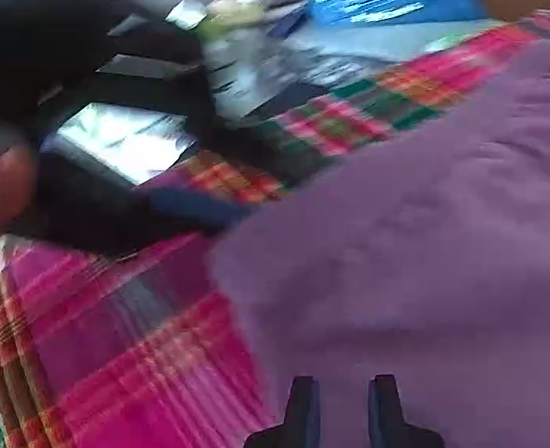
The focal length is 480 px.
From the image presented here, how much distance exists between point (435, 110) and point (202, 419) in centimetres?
22.2

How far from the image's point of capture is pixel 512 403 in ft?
0.434

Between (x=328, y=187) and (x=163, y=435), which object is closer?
(x=163, y=435)

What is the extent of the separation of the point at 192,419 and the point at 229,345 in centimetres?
3.4

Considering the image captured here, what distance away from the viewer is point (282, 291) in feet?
0.589

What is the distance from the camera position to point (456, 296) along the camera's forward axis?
0.523 feet

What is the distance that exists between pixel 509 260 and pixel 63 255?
0.215m

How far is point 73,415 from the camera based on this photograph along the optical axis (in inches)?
6.70

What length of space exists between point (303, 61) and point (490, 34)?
1.024ft

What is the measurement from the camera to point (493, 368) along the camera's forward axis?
0.143 m

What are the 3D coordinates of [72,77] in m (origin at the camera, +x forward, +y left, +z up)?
(0.153, 0.072, 0.051)

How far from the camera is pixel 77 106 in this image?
16.1 centimetres

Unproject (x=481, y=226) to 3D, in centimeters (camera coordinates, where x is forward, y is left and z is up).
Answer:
(18.0, -8.2, 0.0)

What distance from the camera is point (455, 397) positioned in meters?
0.139

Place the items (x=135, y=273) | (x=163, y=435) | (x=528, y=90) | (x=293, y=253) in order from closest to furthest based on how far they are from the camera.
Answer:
(x=163, y=435), (x=293, y=253), (x=135, y=273), (x=528, y=90)

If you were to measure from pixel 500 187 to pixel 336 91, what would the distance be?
0.492 feet

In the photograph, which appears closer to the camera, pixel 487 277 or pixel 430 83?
pixel 487 277

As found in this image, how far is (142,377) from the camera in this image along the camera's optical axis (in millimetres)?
178

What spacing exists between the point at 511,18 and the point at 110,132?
110.9cm

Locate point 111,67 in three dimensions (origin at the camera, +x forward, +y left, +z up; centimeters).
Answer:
(15.6, 5.8, 5.5)

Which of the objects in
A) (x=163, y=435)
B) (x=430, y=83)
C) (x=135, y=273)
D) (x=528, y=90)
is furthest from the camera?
(x=430, y=83)

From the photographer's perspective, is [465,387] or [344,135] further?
[344,135]

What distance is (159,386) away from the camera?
174mm
